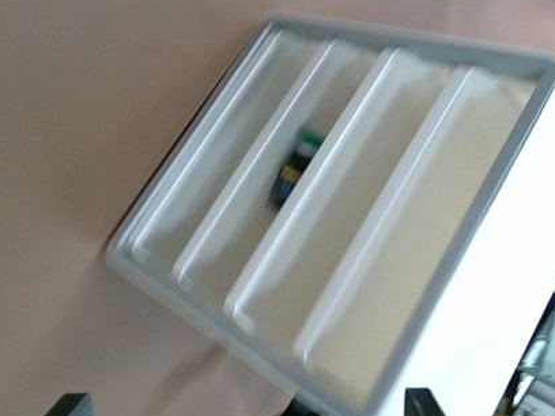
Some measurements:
Operator: Tell me: the spot at pixel (41, 42) or the spot at pixel (46, 303), which is nearer the camera?
Robot: The spot at pixel (41, 42)
Operator: Tell me: the spot at pixel (249, 265) or the spot at pixel (174, 102), which is nearer the camera?
Robot: The spot at pixel (249, 265)
Operator: Under 100 cm from the camera, the spot at pixel (55, 197)?
Robot: Yes
Operator: At what distance from the camera does the spot at pixel (406, 40) appear?
Robot: 43 cm
Operator: How far back from the lens is the spot at pixel (87, 189)?
Robot: 45 cm
Operator: How far does the spot at pixel (55, 197) sit from the spot at pixel (174, 102)?
Robot: 13 cm
